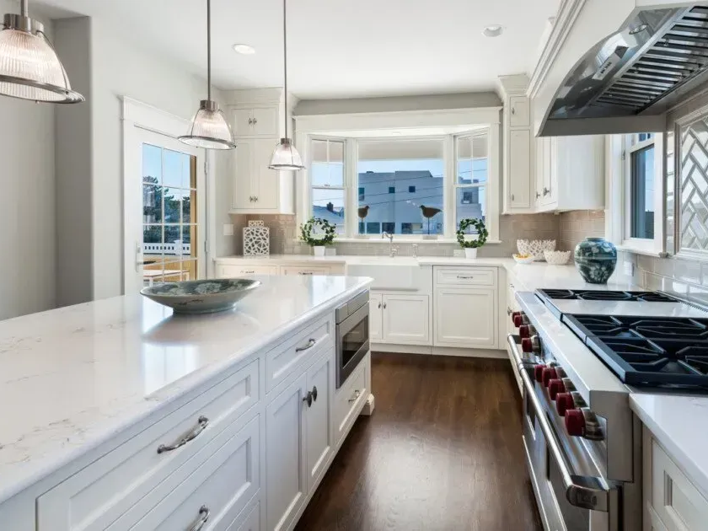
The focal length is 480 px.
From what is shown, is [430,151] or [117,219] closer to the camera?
[117,219]

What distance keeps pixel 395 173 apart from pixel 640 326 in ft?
13.1

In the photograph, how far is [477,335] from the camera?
421 cm

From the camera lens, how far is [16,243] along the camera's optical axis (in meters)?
2.92

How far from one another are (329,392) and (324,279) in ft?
2.56

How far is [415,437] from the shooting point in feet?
8.79

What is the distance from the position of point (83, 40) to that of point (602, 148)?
3449 mm

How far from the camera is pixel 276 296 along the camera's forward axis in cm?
211

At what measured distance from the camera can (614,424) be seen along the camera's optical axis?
0.89 metres

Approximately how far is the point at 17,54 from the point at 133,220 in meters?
2.46

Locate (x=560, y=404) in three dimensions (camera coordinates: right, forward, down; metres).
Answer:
(0.48, 1.10, 0.32)

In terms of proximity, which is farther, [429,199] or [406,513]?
[429,199]

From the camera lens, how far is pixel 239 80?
4.44 meters

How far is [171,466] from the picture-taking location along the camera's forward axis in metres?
0.98

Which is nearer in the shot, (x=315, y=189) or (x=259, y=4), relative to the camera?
(x=259, y=4)

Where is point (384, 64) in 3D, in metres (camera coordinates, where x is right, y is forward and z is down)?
(0.26, 3.96, -1.68)

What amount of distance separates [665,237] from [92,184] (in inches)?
129

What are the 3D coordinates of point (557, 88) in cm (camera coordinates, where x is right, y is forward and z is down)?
(66, 154, -57)

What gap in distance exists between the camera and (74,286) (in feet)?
10.5

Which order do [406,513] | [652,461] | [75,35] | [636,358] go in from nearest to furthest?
1. [652,461]
2. [636,358]
3. [406,513]
4. [75,35]

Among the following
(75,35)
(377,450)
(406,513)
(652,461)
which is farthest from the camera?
(75,35)

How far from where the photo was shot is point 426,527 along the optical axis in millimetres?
1884

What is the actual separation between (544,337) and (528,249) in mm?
3098
